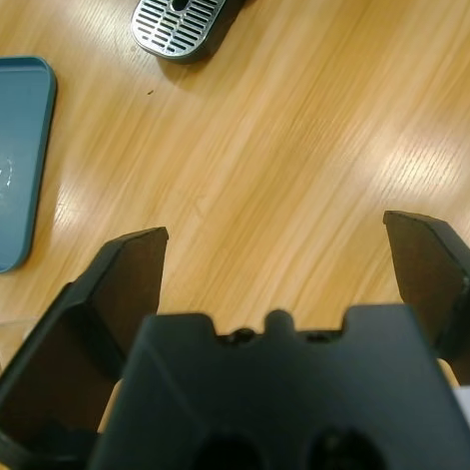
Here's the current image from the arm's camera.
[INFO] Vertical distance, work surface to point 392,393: 22.3 centimeters
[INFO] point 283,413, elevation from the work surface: 22.7 centimeters
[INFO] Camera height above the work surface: 27.0 centimeters
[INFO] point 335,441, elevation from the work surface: 22.7 centimeters
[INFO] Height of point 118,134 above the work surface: 0.0 centimeters
